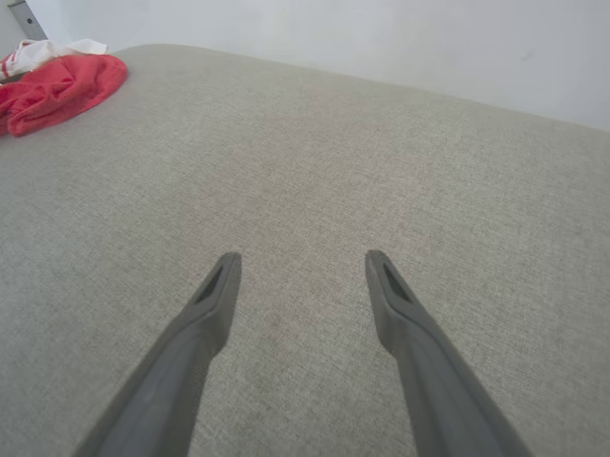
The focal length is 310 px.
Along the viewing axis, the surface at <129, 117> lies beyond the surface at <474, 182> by 106mm.
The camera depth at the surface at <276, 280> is 165mm.
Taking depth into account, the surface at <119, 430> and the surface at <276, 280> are 114mm apart.
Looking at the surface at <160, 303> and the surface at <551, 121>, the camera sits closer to the surface at <160, 303>.
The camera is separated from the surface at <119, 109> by 320mm.
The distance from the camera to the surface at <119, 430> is 53mm.
